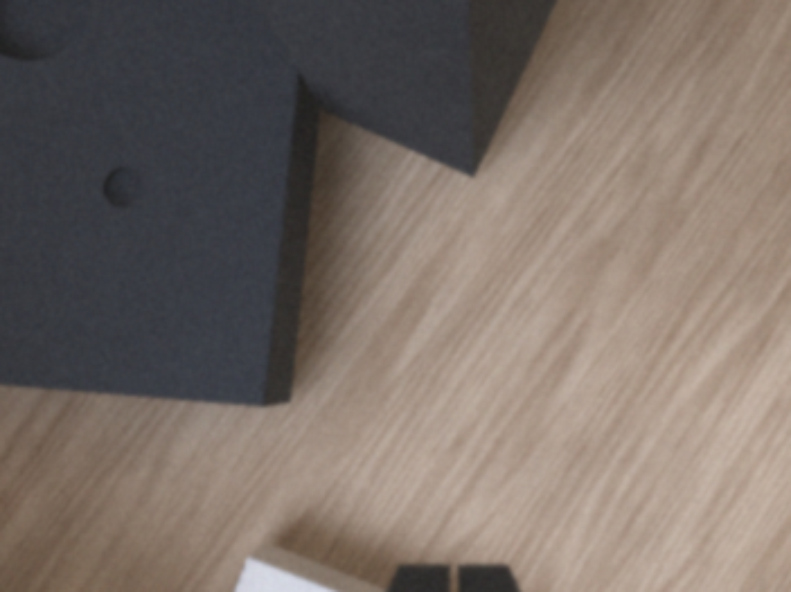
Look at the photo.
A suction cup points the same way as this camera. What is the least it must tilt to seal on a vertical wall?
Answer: 83 degrees.
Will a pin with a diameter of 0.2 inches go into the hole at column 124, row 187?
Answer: Yes.
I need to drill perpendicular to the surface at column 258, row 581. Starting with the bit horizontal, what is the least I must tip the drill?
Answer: 90 degrees.
